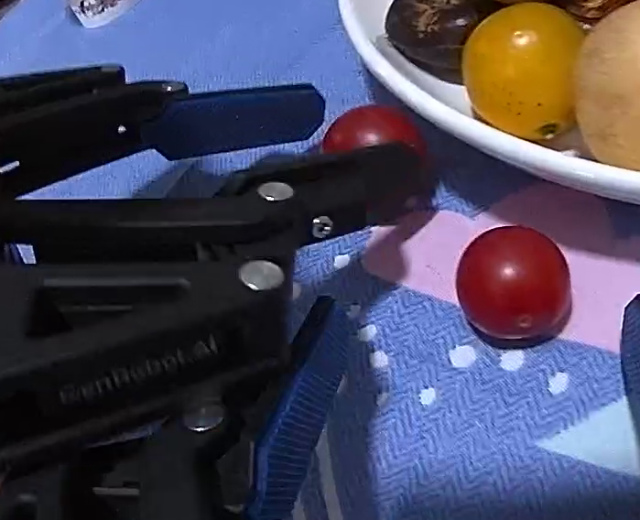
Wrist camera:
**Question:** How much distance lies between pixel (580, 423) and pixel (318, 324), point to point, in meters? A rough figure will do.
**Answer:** about 0.06 meters

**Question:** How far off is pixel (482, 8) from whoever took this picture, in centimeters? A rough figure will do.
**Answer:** about 16 centimeters

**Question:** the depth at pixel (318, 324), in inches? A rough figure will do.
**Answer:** about 4 inches

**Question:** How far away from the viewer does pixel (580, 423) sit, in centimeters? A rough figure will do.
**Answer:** about 12 centimeters

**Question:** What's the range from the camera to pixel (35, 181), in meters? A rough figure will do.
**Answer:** about 0.13 meters

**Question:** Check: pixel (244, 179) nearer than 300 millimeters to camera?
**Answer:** yes

